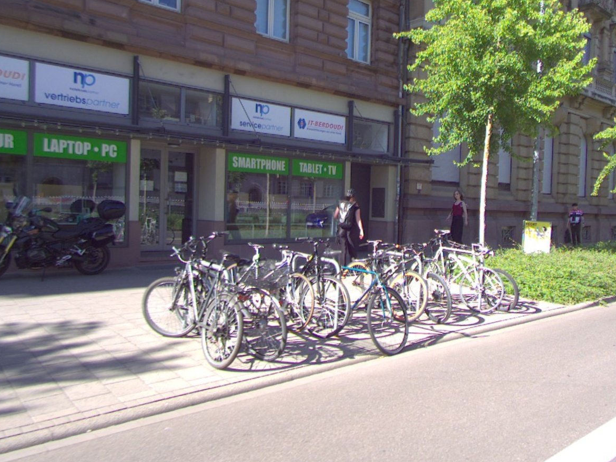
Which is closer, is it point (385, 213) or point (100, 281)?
point (100, 281)

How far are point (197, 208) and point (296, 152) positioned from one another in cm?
280

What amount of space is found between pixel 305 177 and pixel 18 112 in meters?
7.77

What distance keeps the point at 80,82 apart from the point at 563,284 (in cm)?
953

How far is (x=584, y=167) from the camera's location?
23.8 metres

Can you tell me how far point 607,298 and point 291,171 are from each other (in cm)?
728

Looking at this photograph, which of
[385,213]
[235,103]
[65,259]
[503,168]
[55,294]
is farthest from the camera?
[503,168]

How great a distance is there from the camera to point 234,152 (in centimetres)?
1195

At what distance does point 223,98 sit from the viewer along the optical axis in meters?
11.6

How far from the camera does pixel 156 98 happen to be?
10661mm

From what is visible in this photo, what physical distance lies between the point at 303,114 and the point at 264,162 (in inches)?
64.3

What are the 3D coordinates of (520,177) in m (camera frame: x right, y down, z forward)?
(8.17, -2.01, 19.82)

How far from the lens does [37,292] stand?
754 centimetres

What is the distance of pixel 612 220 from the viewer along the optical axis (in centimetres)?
2459

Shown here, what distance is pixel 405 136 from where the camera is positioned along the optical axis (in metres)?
15.4

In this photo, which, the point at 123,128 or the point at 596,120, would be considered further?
the point at 596,120

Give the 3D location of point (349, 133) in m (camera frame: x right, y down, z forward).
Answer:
(1.13, -2.54, 14.04)

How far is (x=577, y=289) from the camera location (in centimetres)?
918

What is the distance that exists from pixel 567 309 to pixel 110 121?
28.2ft

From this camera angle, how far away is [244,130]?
11958 mm

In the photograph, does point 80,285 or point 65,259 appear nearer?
point 80,285

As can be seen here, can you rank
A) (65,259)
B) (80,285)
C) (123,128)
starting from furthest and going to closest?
(123,128)
(65,259)
(80,285)

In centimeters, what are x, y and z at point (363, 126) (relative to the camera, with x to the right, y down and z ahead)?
(175, -315, 1623)
